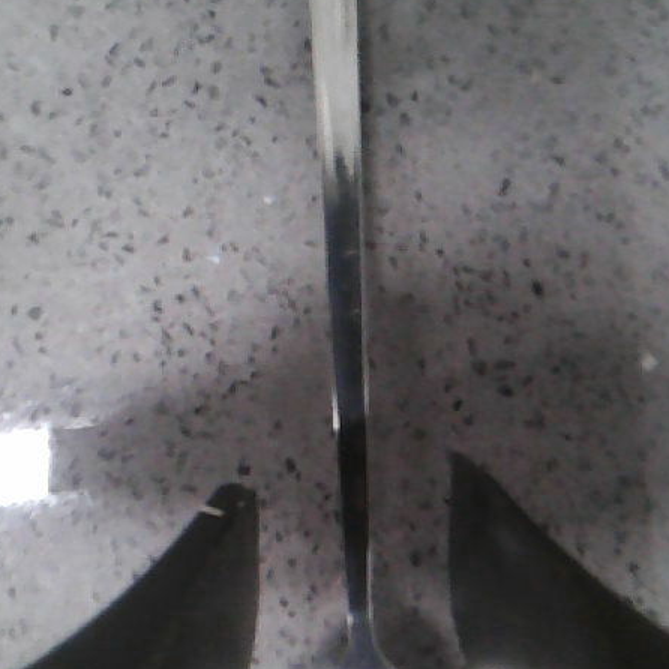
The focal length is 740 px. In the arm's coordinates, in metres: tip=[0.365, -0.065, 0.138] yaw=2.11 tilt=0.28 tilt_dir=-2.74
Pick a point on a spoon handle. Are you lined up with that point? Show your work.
Spoon handle: at (327, 27)
Going straight down, the gripper lands at: (356, 483)
Offset right in the image ≈ -0.003 m
Offset up in the image ≈ 0.087 m
Image right, in the arm's axes = (cos(yaw), sin(yaw)) = (cos(2.11), sin(2.11)) = (-0.513, 0.858)
Image up, in the arm's axes = (-sin(yaw), cos(yaw)) = (-0.858, -0.513)
Move = offset right · image right + offset up · image up = -0.003 · (-0.513, 0.858) + 0.087 · (-0.858, -0.513) = (-0.073, -0.047) m
Target = tip + move = (0.365, -0.065) + (-0.073, -0.047) = (0.292, -0.112) m
Length of the move = √((-0.073)² + (-0.047)²) = 0.087 m
Lined up (within 0.02 m)? 0.087 ≥ 0.02, so no
